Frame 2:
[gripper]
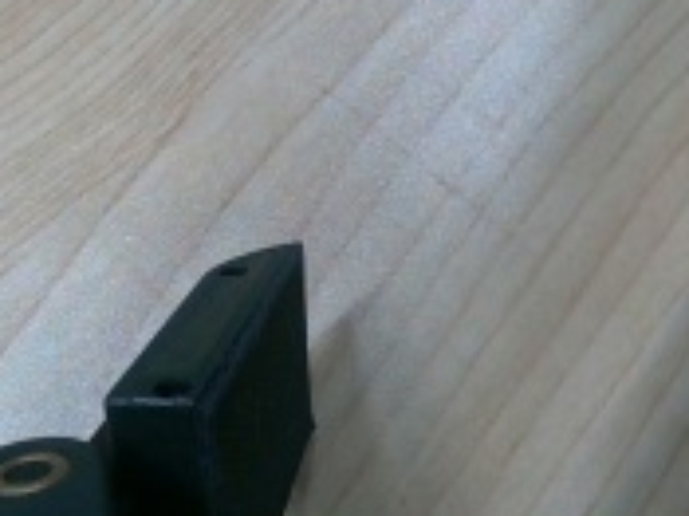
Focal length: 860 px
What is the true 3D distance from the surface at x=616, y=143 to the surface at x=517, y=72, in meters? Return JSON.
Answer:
{"estimate_m": 0.018}
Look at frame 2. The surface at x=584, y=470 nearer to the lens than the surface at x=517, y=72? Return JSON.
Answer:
{"estimate": true}
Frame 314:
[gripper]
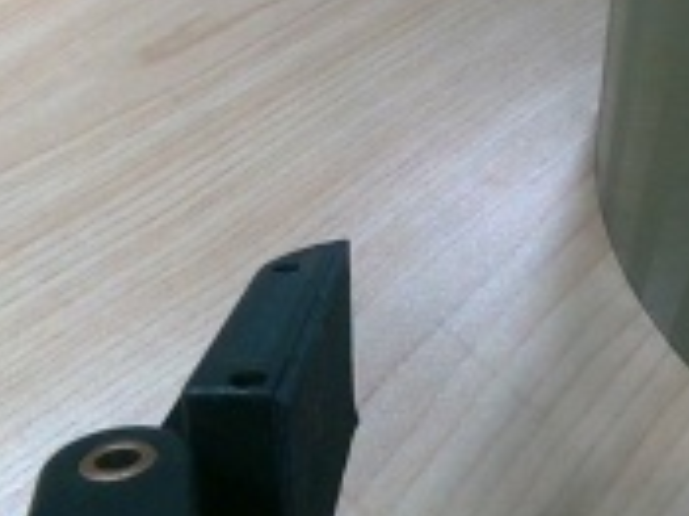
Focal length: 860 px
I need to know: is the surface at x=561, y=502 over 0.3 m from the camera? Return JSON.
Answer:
{"estimate": false}
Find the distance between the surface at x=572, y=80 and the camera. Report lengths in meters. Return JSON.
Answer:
{"estimate_m": 0.207}
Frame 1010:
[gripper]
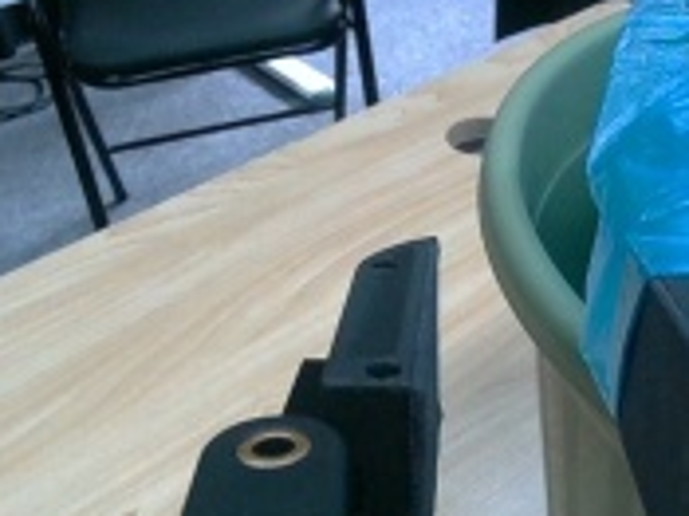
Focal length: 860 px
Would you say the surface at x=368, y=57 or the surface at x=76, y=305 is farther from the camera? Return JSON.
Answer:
{"estimate": "surface at x=368, y=57"}
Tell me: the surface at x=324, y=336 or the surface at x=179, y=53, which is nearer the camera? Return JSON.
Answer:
{"estimate": "surface at x=324, y=336"}
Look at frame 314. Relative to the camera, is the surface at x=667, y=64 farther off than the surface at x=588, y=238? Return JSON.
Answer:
{"estimate": false}
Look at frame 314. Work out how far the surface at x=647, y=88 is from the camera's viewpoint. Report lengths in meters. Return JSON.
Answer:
{"estimate_m": 0.140}
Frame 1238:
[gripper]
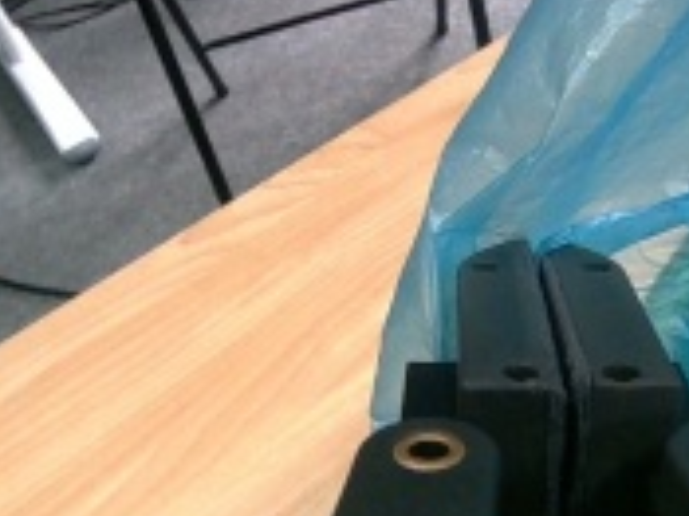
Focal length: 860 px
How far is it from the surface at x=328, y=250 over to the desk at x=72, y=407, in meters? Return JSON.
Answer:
{"estimate_m": 0.144}
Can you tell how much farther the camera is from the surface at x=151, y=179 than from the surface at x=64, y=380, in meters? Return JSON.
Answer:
{"estimate_m": 1.065}
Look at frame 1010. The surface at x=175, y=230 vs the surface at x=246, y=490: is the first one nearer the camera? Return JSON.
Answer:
{"estimate": false}
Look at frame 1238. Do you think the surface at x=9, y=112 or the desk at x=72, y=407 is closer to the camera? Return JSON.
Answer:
{"estimate": "desk at x=72, y=407"}
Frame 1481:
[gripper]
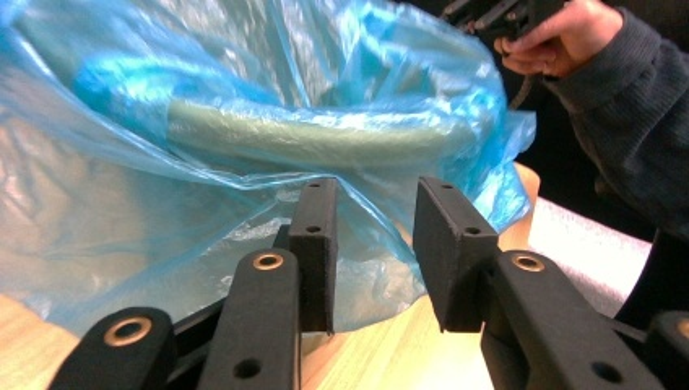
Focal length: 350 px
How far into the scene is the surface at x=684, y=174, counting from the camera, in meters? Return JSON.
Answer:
{"estimate_m": 0.347}
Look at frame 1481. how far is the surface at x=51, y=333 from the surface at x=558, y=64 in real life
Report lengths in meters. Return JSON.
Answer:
{"estimate_m": 0.468}
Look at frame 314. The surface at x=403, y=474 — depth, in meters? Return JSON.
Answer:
{"estimate_m": 0.158}
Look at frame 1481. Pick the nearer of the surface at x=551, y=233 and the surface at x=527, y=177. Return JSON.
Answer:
{"estimate": "surface at x=527, y=177"}
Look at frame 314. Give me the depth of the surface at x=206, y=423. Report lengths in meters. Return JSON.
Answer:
{"estimate_m": 0.075}
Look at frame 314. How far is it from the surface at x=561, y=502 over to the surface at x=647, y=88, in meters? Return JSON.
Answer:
{"estimate_m": 0.075}
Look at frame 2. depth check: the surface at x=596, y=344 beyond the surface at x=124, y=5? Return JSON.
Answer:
{"estimate": false}
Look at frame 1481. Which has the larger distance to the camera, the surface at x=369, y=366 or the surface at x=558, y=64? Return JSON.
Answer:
{"estimate": "surface at x=558, y=64"}
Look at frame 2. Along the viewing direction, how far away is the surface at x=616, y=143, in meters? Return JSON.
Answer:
{"estimate_m": 0.117}
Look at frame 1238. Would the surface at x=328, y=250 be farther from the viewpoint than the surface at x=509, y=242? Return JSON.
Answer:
{"estimate": true}
